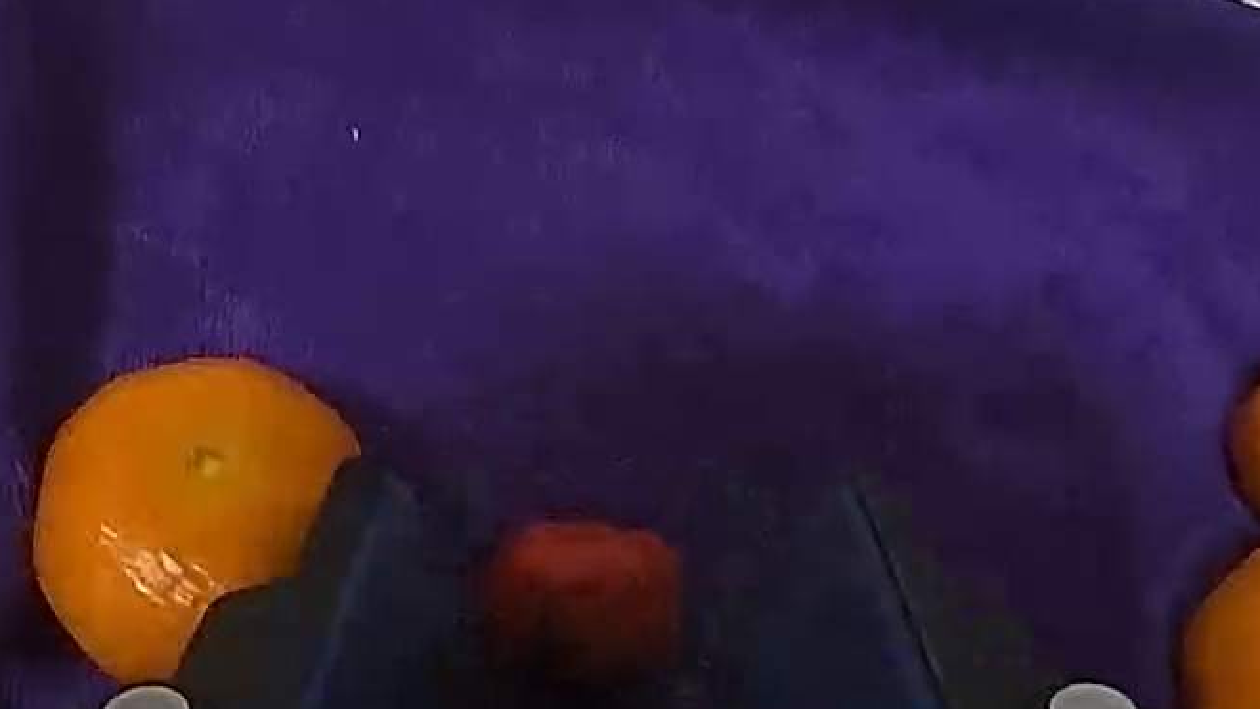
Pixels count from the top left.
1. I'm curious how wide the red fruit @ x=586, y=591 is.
About 1.0 inches.
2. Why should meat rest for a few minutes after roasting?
Resting lets the juices settle so less runs out when the meat is cut.
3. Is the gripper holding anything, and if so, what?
Not clearly; a reddish object sits between its jaws
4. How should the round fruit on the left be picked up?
Grip it gently around its sides so the skin isn't bruised or split.
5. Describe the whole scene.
Two dark gripper fingers reach in from the bottom over a purple surface, with a reddish object in shadow between them. A shiny orange citrus fruit is on the left, partly hidden by a finger. Two more orange-coloured round items are cut off at the right edge.
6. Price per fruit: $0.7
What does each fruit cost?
Each fruit costs $0.7.
